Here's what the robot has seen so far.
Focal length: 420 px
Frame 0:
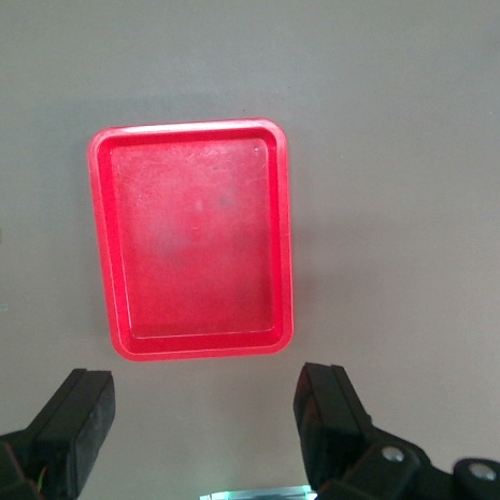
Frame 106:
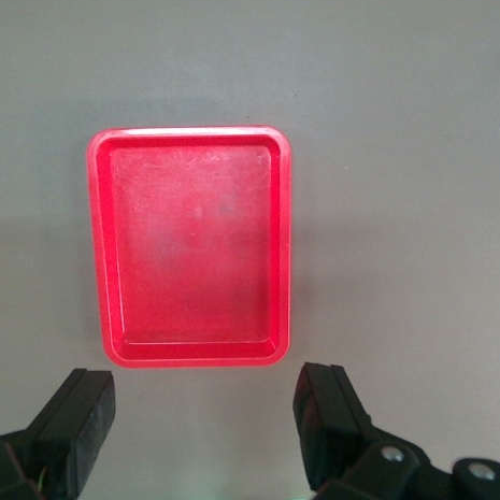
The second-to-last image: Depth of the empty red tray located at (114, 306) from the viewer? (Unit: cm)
The camera's distance to the empty red tray located at (114, 306) comes out to 59.5 centimetres.
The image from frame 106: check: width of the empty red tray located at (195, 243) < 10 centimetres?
No
